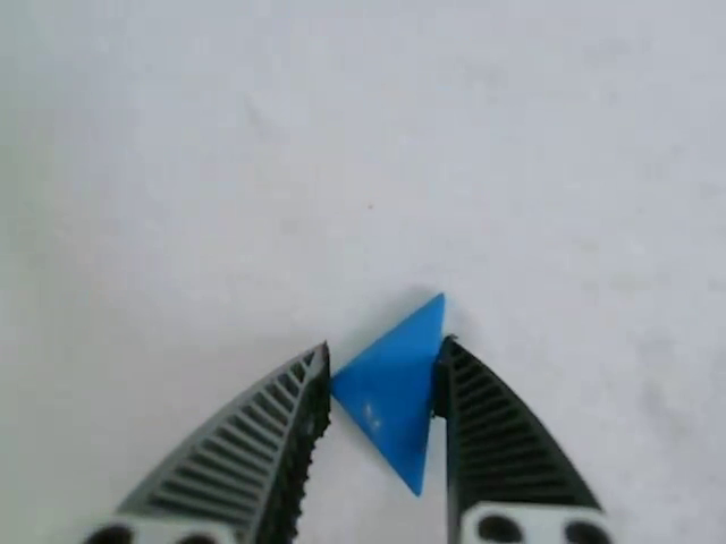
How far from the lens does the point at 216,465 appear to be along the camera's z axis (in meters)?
0.088

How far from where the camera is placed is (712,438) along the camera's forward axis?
0.123m

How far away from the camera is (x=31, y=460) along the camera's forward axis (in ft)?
0.460

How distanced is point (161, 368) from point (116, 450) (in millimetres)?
27

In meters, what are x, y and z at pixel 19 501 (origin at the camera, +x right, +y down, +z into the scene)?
(-0.095, 0.063, 0.141)

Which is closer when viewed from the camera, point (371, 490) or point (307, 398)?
point (307, 398)

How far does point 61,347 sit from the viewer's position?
5.31 inches

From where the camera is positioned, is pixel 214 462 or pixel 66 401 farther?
pixel 66 401

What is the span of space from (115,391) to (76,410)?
13mm

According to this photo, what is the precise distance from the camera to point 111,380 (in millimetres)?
135

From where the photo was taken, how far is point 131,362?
13.4 cm

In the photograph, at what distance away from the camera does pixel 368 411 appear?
0.117 metres

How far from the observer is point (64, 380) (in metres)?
0.136

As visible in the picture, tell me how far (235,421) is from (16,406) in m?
0.081

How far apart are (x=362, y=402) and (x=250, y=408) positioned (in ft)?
0.093

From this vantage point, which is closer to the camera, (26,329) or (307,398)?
(307,398)

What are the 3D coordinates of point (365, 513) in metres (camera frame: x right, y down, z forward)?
(0.001, 0.061, 0.132)

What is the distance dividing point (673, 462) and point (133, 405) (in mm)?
137

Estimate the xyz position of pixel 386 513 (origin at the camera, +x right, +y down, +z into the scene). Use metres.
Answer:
(0.006, 0.061, 0.131)

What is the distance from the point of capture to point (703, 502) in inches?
4.94

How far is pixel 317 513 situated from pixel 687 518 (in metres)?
0.093
